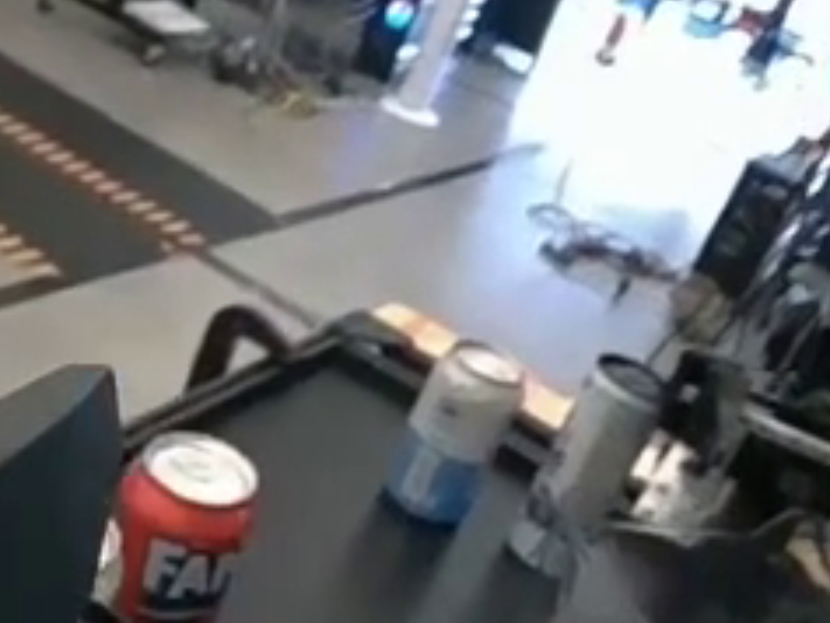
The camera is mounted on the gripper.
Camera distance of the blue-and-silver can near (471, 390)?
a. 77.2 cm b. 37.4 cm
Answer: a
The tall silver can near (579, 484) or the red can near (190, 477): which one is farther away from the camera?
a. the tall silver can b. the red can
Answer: a
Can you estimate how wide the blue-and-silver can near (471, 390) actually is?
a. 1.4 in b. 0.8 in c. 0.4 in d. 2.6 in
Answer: d
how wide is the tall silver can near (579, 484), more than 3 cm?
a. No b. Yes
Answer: b
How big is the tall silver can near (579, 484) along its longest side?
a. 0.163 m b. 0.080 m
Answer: a
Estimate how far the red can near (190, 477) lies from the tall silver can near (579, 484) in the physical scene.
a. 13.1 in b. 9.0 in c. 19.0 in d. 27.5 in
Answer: a
